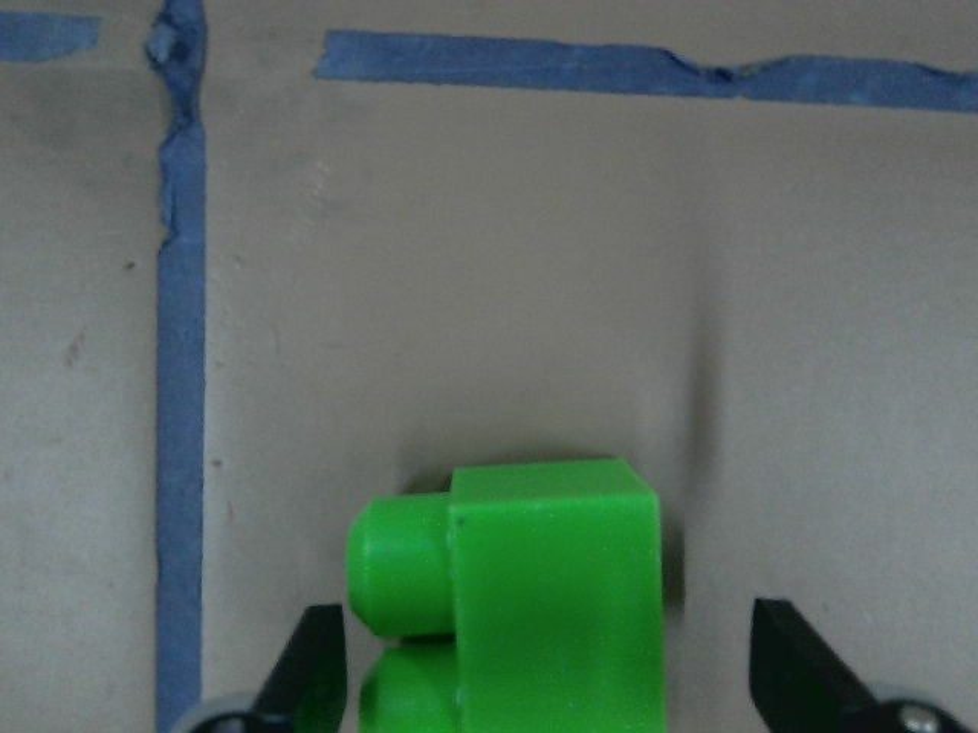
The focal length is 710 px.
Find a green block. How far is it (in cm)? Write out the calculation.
Pixel: (535, 564)
Opposite edges: (352, 604), (661, 595)
Span in pixels = sqrt((661 - 352)^2 + (604 - 595)^2) = 309 px
True span ≈ 5.6 cm
Distance = focal length * true span / span in pixels = 710 * 5.6 / 309 = 12.9 cm
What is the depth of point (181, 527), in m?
0.158
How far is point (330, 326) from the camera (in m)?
0.155
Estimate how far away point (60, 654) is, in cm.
16.0
